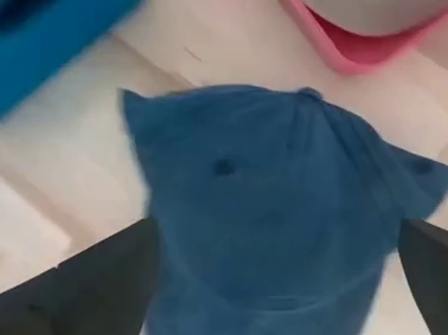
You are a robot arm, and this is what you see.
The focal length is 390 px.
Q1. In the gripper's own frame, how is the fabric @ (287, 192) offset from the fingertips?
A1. 1.0cm right / 2.2cm down / 8.1cm forward

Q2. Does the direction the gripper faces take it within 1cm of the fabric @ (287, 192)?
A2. No

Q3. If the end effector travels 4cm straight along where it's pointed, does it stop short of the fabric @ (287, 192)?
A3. Yes

